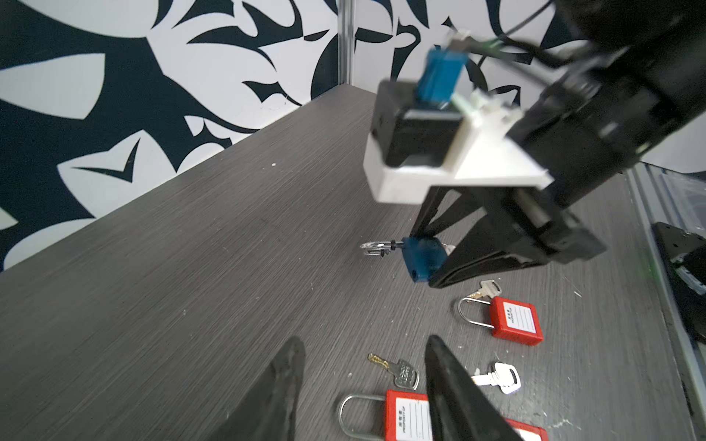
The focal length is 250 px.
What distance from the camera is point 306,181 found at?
17.19 inches

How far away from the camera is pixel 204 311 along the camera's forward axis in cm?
27.8

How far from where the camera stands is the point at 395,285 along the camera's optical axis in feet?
1.034

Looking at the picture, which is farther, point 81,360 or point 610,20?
point 81,360

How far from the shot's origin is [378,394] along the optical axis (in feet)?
0.780

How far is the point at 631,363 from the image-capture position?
0.893 feet

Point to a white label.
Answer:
(408, 418)

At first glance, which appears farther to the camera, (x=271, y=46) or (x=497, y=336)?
(x=271, y=46)

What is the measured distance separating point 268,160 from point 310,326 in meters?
0.311

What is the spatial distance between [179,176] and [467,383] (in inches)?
19.83

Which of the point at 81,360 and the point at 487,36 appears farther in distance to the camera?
the point at 487,36

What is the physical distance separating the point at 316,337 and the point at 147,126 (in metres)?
0.400

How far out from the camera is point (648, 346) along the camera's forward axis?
11.24 inches

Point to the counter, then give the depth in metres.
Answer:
(191,267), 0.313 metres

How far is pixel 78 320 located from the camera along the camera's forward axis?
0.264 metres

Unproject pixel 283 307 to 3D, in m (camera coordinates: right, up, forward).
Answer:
(-0.092, -0.106, 0.287)

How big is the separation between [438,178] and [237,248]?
310 mm

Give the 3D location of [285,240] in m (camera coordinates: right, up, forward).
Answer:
(-0.110, -0.039, 0.350)

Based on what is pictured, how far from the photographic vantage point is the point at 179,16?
37.2 centimetres
